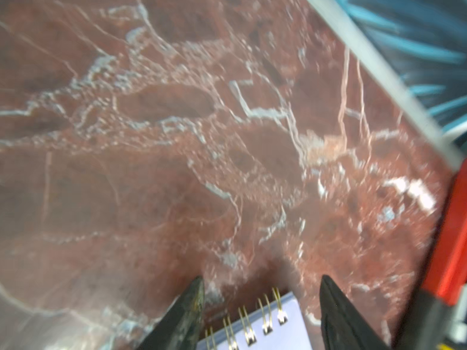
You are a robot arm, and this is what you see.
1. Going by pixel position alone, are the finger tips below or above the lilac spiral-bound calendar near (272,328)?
Above.
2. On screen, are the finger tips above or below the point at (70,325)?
Above.
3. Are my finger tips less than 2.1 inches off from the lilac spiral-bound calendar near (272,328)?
Yes.
